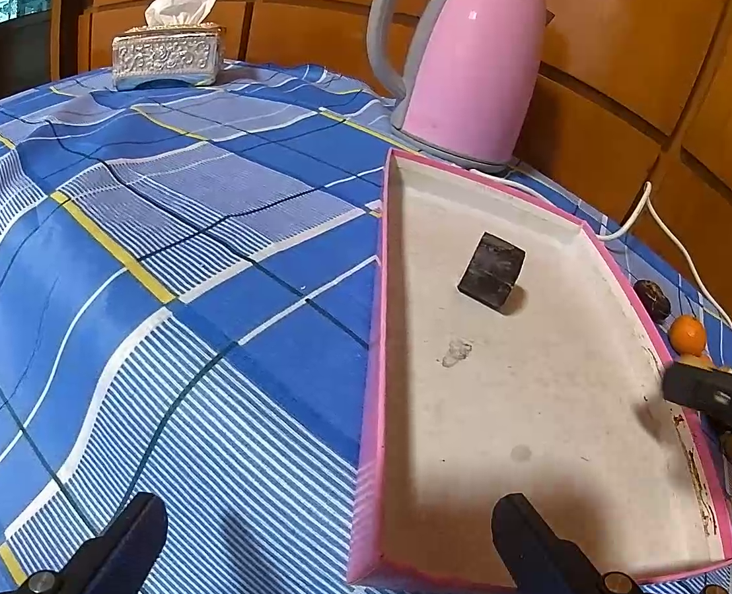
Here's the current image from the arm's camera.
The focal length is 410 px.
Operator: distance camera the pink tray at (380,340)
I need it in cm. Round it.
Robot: ~14 centimeters.
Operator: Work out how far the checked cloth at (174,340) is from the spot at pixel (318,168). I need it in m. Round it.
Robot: ~0.22 meters.
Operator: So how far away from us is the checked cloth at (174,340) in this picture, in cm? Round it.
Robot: ~15 centimeters.
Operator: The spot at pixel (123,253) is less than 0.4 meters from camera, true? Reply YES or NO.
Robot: YES.
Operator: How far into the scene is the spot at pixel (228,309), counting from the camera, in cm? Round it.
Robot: ~17 centimeters.
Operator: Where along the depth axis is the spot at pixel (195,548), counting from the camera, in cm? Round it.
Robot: ~12 centimeters.
